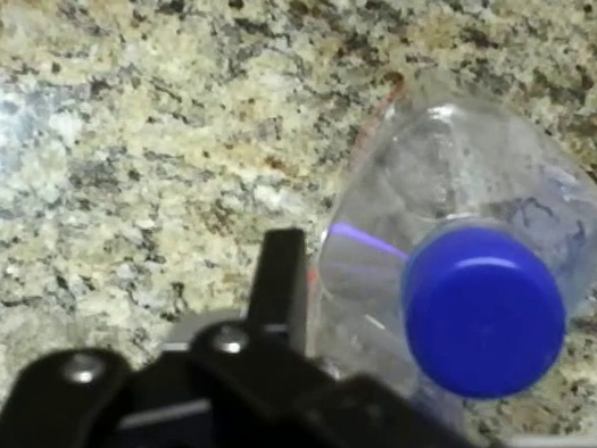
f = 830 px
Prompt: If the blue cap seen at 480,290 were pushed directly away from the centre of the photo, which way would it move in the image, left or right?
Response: Right.

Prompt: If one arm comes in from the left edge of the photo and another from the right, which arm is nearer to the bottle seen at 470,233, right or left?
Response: Right.

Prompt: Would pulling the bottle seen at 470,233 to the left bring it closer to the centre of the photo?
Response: Yes.

